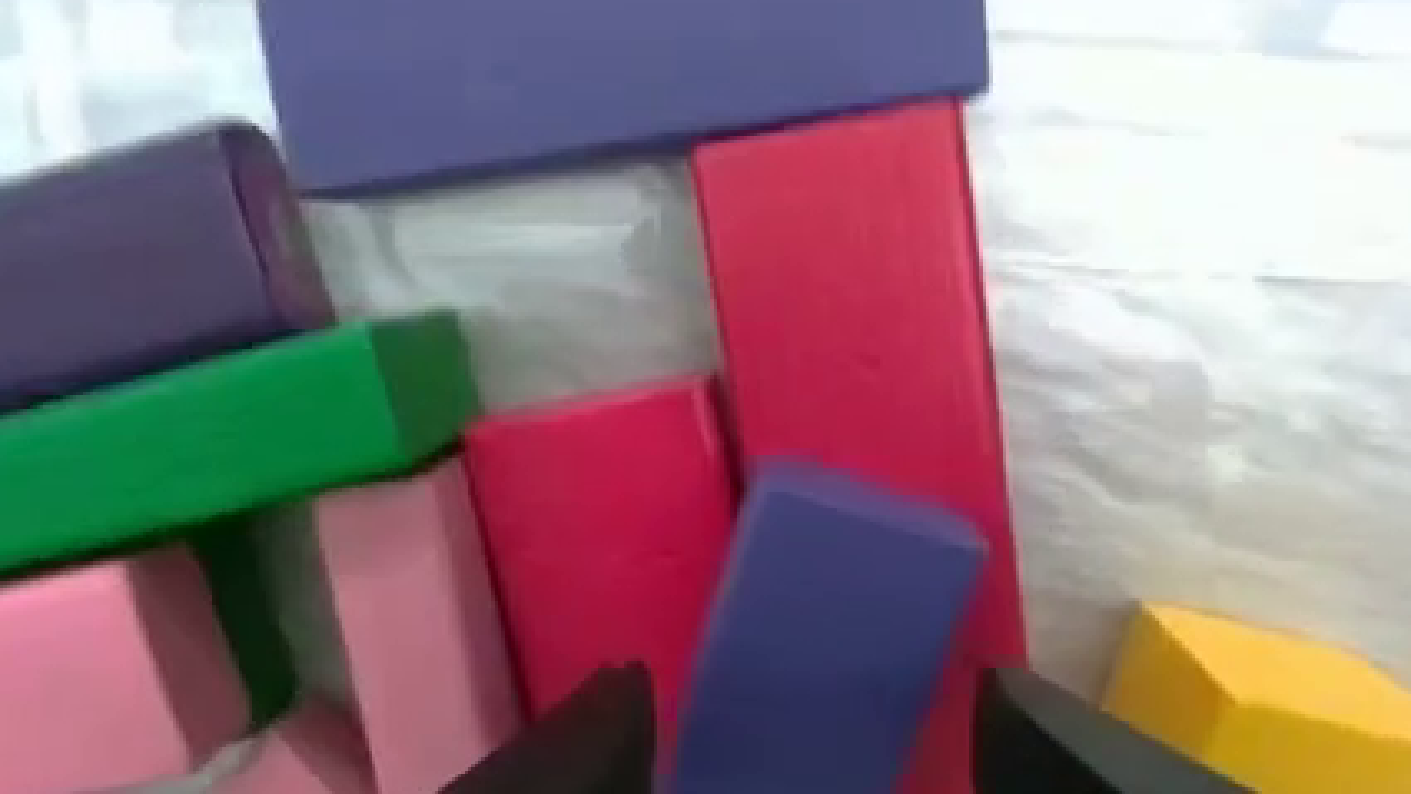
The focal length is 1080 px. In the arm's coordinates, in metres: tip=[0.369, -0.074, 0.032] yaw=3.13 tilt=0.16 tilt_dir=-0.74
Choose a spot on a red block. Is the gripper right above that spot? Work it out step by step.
Red block: pixel (851, 357)
Going straight down, the gripper lands at: (834, 670)
Error right in the picture ≈ 0.001 m
Error up in the picture ≈ 0.033 m
Picture right, in the arm's axes = (cos(yaw), sin(yaw)) = (cos(3.13), sin(3.13)) = (-1.000, 0.012)
Picture up, in the arm's axes = (-sin(yaw), cos(yaw)) = (-0.012, -1.000)
Move = error right × picture right + error up × picture up = 0.001 × (-1.000, 0.012) + 0.033 × (-0.012, -1.000) = (-0.001, -0.033) m
Target = tip + move = (0.369, -0.074) + (-0.001, -0.033) = (0.368, -0.107) m
Distance to move = √((-0.001)² + (-0.033)²) = 0.033 m
Lined up (within 0.02 m)? 0.033 ≥ 0.02, so no
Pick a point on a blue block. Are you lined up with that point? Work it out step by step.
Blue block: pixel (791, 769)
Going straight down, the gripper lands at: (834, 670)
Error right in the picture ≈ -0.005 m
Error up in the picture ≈ -0.012 m
Picture right, in the arm's axes = (cos(yaw), sin(yaw)) = (cos(3.13), sin(3.13)) = (-1.000, 0.012)
Picture up, in the arm's axes = (-sin(yaw), cos(yaw)) = (-0.012, -1.000)
Move = error right × picture right + error up × picture up = -0.005 × (-1.000, 0.012) + (-0.012) × (-0.012, -1.000) = (0.005, 0.012) m
Target = tip + move = (0.369, -0.074) + (0.005, 0.012) = (0.374, -0.062) m
Distance to move = √(0.005² + 0.012²) = 0.013 m
Lined up (within 0.02 m)? 0.013 < 0.02, so yes
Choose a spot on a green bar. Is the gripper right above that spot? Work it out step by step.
Green bar: pixel (48, 493)
Going straight down, the gripper lands at: (834, 670)
Error right in the picture ≈ -0.084 m
Error up in the picture ≈ 0.019 m
Picture right, in the arm's axes = (cos(yaw), sin(yaw)) = (cos(3.13), sin(3.13)) = (-1.000, 0.012)
Picture up, in the arm's axes = (-sin(yaw), cos(yaw)) = (-0.012, -1.000)
Move = error right × picture right + error up × picture up = -0.084 × (-1.000, 0.012) + 0.019 × (-0.012, -1.000) = (0.084, -0.020) m
Target = tip + move = (0.369, -0.074) + (0.084, -0.020) = (0.453, -0.094) m
Distance to move = √(0.084² + (-0.020)²) = 0.086 m
Lined up (within 0.02 m)? 0.086 ≥ 0.02, so no
